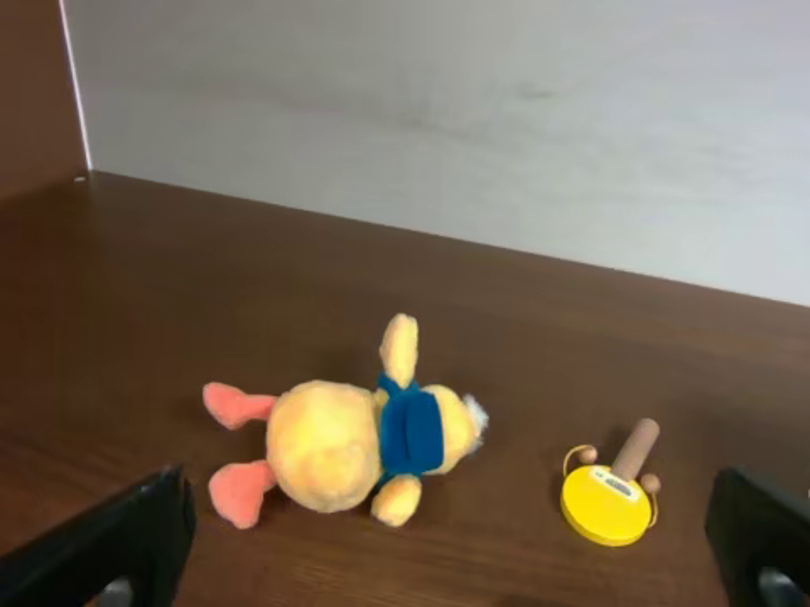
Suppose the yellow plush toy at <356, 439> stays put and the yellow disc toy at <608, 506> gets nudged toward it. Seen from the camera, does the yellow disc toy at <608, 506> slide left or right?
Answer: Left
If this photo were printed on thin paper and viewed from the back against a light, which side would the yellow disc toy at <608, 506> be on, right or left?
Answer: Left
